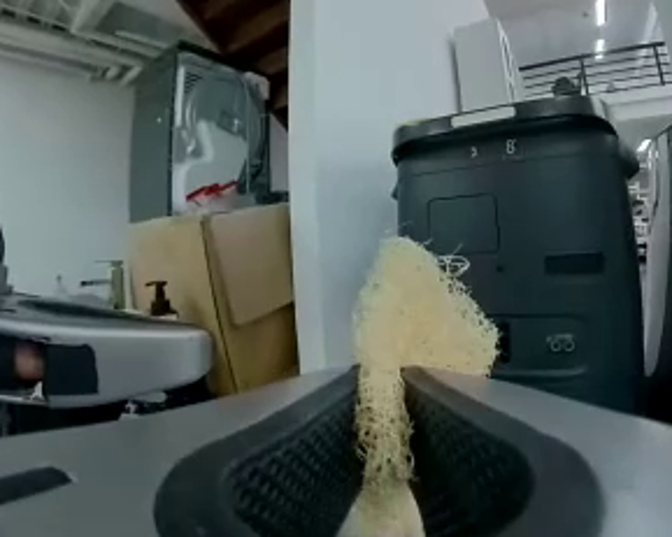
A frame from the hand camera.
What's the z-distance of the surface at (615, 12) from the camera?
Estimated at 325.8cm.
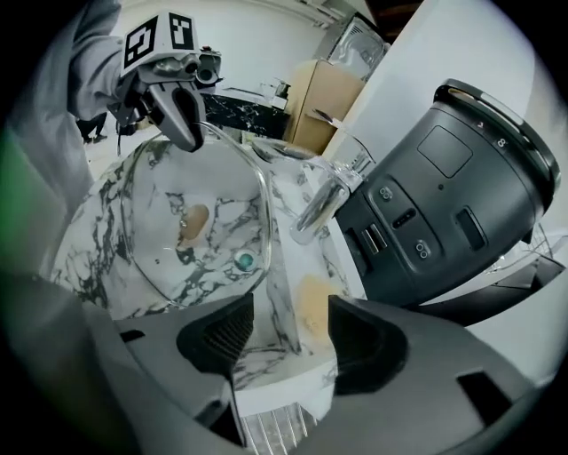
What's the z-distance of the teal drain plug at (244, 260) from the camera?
Estimated at 31.6cm.
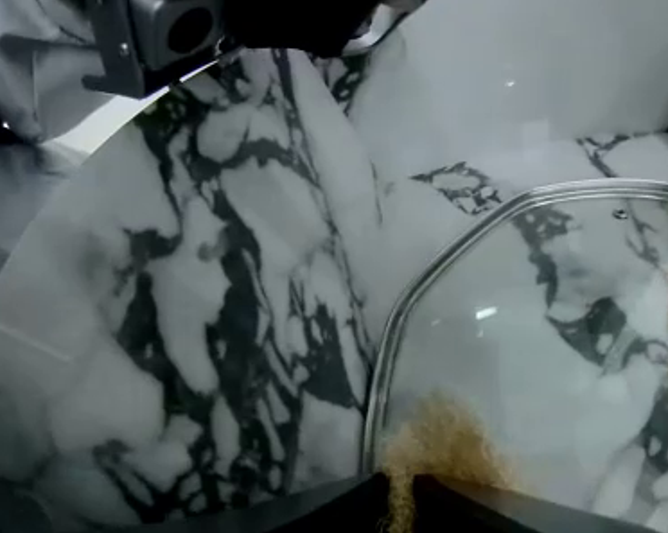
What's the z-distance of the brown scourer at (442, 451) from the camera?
Estimated at 9.4cm.
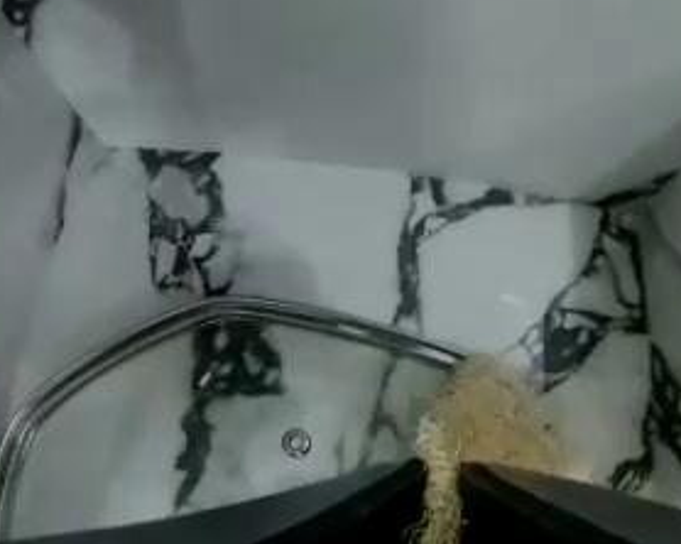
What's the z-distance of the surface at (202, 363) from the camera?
Estimated at 16.2cm.
